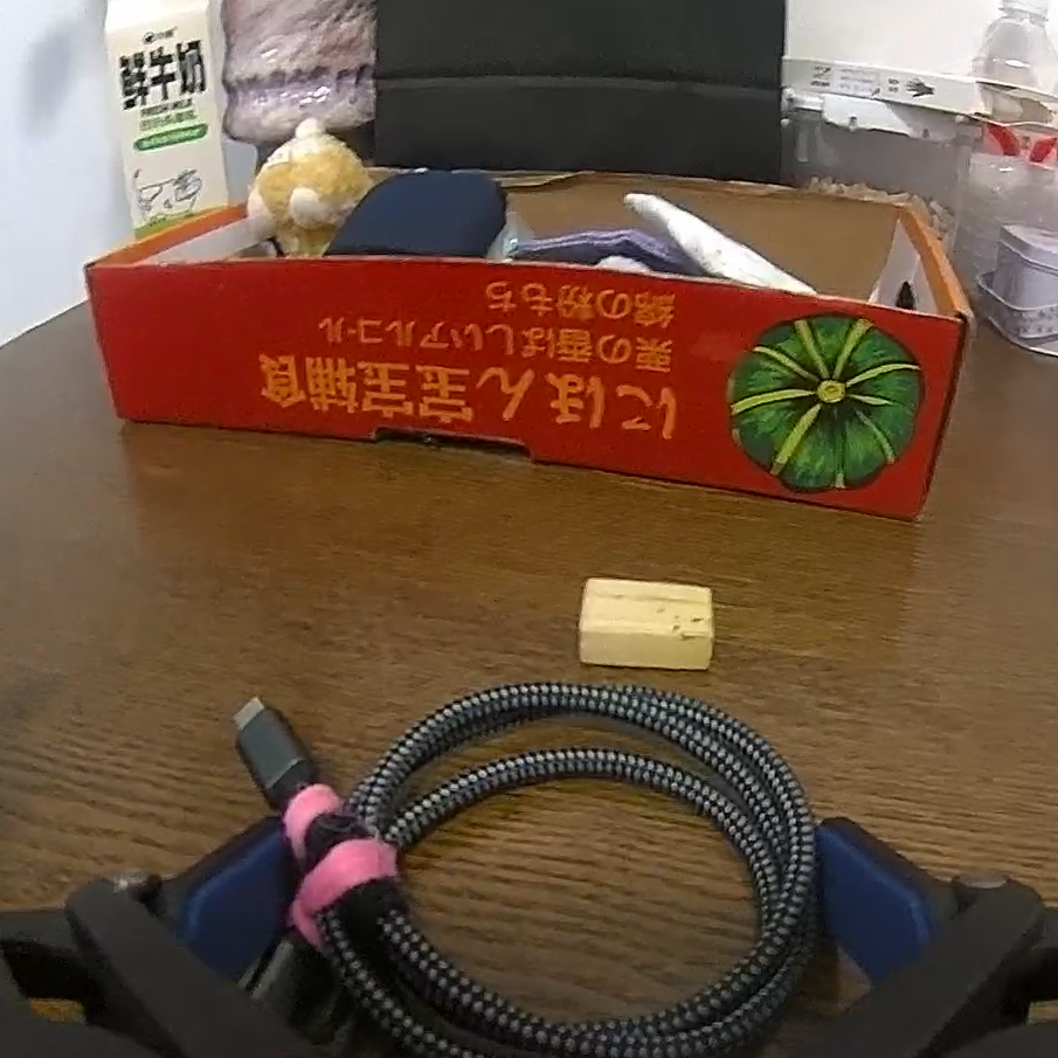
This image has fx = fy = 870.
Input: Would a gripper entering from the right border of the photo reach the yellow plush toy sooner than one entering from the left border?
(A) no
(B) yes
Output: A
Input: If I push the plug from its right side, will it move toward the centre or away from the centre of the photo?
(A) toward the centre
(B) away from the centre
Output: B
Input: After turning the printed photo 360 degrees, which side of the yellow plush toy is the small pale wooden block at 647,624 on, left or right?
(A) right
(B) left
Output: A
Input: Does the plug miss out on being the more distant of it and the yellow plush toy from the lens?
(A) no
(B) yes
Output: B
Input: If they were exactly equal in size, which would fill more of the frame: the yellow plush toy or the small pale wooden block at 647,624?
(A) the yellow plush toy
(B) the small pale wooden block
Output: B
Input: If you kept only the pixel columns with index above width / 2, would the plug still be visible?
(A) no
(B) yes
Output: A
